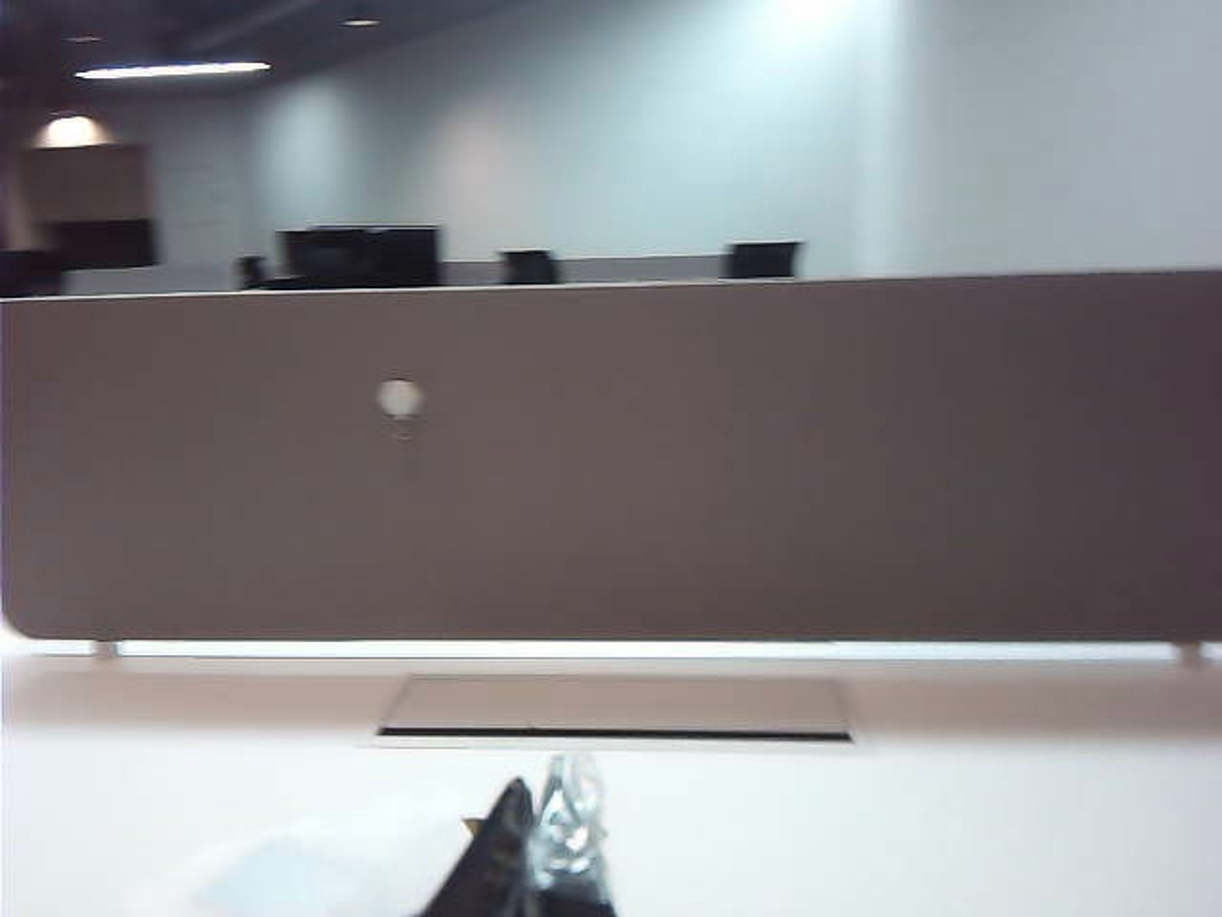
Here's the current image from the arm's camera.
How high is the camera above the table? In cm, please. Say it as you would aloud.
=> thirty-six centimetres
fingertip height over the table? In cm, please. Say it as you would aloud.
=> thirty-one centimetres
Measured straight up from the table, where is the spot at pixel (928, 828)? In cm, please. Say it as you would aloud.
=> zero centimetres
